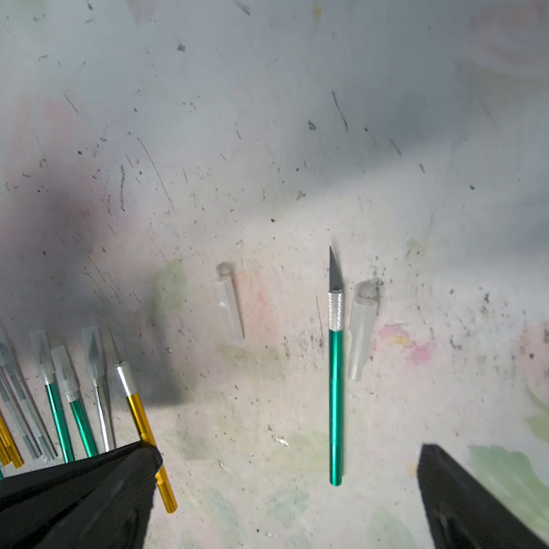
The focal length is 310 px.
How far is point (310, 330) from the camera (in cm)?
18.6
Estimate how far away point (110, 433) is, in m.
0.287
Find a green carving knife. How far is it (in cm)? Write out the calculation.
Pixel: (335, 380)
Edges: (336, 257), (336, 486)
Apparent size = 486 − 257 = 229 px
Real size ≈ 13.4 cm
Depth = focal length × real size / apparent size = 310 × 13.4 / 229 = 18.1 cm
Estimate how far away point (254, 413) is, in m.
0.216
